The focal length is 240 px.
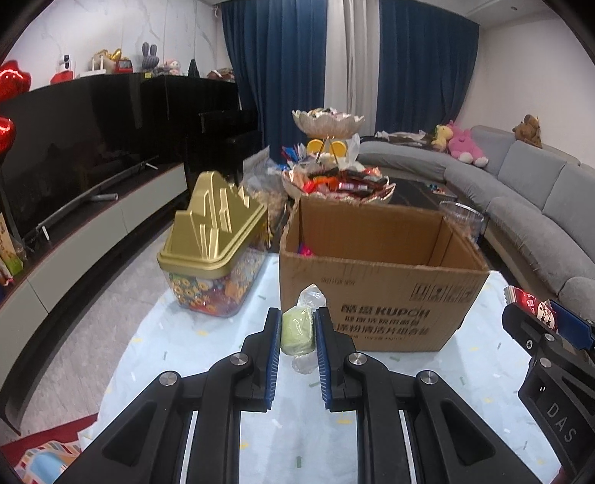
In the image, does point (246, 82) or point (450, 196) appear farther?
point (246, 82)

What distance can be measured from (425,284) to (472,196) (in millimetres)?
1429

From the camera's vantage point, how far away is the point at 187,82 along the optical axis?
1.440 metres

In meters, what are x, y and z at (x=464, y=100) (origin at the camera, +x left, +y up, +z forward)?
(-1.991, 1.733, 1.902)

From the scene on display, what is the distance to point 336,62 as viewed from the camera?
1.953m

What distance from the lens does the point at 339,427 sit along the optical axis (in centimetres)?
19.5

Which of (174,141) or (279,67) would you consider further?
(279,67)

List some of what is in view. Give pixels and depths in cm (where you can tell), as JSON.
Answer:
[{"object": "open cardboard box", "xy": [377, 297], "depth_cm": 22.5}, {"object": "gold-lidded clear snack container", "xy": [213, 254]}, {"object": "red packet", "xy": [530, 307]}]

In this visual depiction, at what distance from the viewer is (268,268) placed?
440mm

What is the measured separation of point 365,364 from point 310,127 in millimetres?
574

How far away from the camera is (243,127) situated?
2119 mm

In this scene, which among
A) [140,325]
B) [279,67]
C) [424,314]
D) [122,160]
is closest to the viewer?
[424,314]

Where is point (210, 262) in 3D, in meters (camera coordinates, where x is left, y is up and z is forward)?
(0.111, -0.026, 0.286)

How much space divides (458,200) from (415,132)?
4.152ft

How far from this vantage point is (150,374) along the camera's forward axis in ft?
0.767

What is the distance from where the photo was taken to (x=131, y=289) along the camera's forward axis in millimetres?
937

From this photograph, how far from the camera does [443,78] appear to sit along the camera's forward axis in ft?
5.879

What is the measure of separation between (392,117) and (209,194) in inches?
102.17
